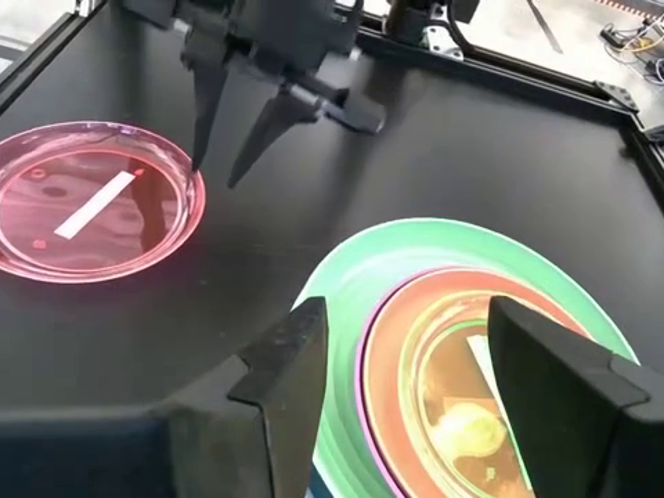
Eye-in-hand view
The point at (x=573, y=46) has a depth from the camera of 315.6 cm.
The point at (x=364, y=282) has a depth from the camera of 32.5 cm.
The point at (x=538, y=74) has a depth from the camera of 64.8 cm.
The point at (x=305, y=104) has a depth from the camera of 29.9 cm.
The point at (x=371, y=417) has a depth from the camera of 25.0 cm.
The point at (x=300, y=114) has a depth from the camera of 30.1 cm.
